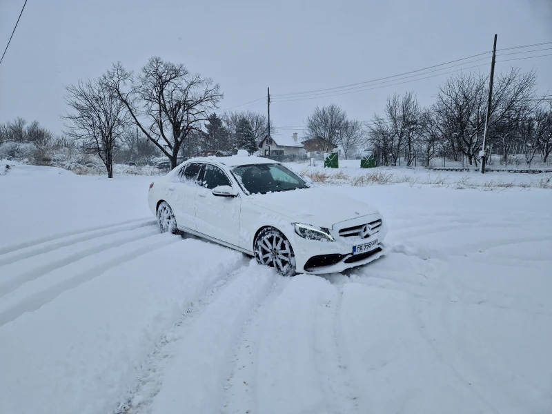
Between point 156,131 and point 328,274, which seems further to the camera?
point 156,131

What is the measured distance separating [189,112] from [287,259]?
2665 centimetres

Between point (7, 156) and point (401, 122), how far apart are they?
1646 inches

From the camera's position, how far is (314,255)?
10.6 feet

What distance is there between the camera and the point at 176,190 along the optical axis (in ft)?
16.4

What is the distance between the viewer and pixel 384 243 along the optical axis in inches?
168

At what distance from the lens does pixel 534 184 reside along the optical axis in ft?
40.4

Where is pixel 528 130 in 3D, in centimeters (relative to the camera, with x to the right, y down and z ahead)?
(2931, -892, 3247)

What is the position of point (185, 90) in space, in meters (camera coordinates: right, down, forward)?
(-8.56, -11.05, 26.62)

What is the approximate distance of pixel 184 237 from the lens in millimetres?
5027

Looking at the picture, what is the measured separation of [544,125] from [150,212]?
43377 millimetres

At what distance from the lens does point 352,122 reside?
193ft

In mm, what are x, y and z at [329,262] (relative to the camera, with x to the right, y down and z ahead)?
(637, 662, 3340)

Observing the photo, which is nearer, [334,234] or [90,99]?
[334,234]

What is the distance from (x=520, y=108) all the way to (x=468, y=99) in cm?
447

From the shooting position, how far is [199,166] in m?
4.91

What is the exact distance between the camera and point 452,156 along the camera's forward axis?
36.3 m

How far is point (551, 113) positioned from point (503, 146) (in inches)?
230

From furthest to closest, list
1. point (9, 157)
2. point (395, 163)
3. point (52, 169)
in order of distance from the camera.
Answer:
point (395, 163), point (9, 157), point (52, 169)

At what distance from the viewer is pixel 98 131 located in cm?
2142

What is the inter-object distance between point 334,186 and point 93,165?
26.9m

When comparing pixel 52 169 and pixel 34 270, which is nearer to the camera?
pixel 34 270

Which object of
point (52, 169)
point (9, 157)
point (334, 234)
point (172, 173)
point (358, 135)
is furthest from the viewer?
point (358, 135)
